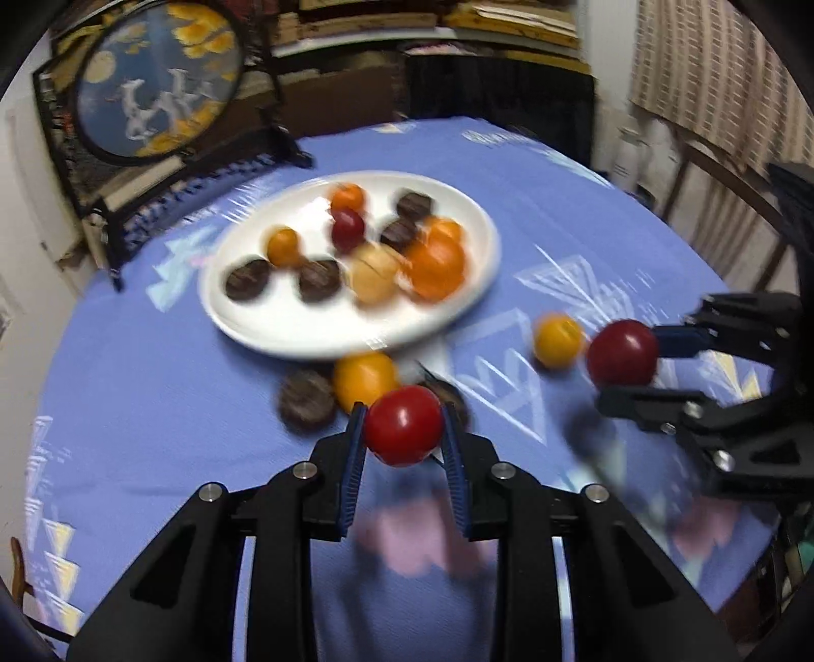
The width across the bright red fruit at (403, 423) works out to 3 cm.
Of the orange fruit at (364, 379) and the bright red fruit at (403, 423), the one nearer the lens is the bright red fruit.
